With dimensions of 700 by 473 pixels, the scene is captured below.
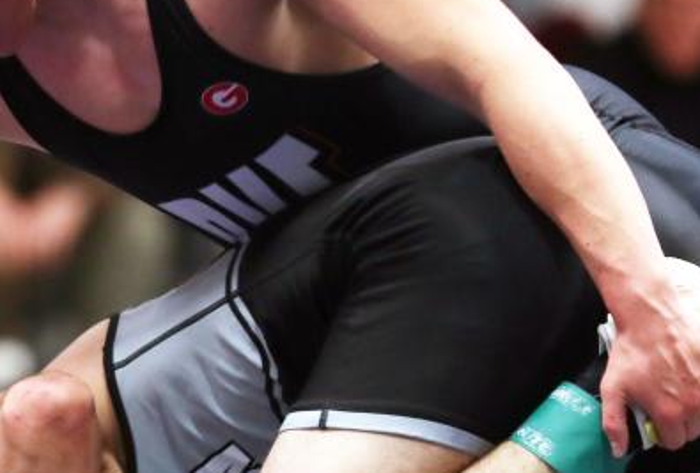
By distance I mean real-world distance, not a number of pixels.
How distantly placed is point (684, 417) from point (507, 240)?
373 mm

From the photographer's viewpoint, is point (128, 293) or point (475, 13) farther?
point (128, 293)

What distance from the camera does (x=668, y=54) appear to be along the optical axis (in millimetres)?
16385

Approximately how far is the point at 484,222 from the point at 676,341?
0.39m

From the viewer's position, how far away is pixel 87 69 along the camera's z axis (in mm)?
6548

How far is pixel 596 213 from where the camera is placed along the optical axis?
20.1ft

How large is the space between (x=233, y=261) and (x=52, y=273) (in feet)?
30.1

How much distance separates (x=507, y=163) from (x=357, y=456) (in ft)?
1.24

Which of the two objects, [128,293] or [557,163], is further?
[128,293]

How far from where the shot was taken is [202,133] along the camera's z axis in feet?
21.5

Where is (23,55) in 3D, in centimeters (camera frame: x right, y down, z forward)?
(-36, -20, 660)

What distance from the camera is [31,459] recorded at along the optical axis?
6.29 m

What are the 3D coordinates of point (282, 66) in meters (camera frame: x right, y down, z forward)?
(-0.07, -0.19, 6.49)

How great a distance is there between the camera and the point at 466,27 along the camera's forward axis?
6182mm

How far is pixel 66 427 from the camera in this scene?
6.30 meters

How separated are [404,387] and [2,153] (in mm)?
9487

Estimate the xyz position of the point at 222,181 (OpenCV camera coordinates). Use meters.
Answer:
(-0.14, -0.06, 6.74)

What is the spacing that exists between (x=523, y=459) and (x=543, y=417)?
7cm

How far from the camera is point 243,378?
22.2 feet

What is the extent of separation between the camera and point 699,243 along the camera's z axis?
21.6 feet
